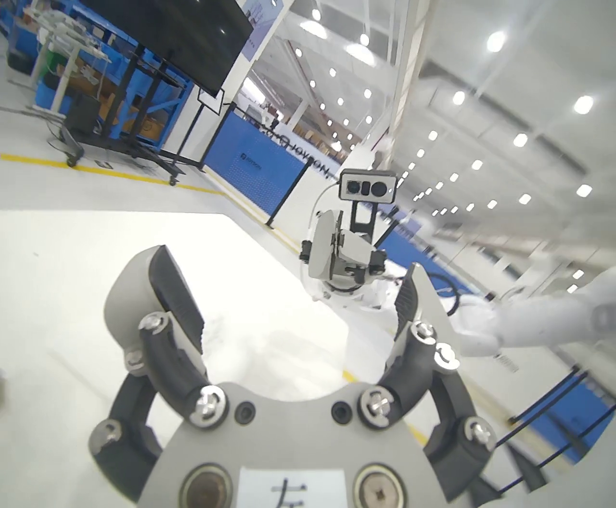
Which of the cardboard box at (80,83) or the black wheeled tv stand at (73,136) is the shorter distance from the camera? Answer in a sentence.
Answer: Weighing the cardboard box at (80,83) against the black wheeled tv stand at (73,136) for camera distance, the nearer is the black wheeled tv stand.
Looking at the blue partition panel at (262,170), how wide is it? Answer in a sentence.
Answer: For the blue partition panel at (262,170), the width is 87.6 centimeters.
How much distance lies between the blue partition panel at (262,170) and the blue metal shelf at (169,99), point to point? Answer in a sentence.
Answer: Going straight from the blue partition panel at (262,170) to the blue metal shelf at (169,99) covers 135.9 centimeters.
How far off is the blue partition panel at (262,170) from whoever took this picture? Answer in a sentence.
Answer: Seen from the camera, the blue partition panel at (262,170) lies at a depth of 331.5 centimeters.
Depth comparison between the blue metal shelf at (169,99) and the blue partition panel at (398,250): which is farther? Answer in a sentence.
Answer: In this photo, of the blue metal shelf at (169,99) and the blue partition panel at (398,250), the more distant one is the blue partition panel.
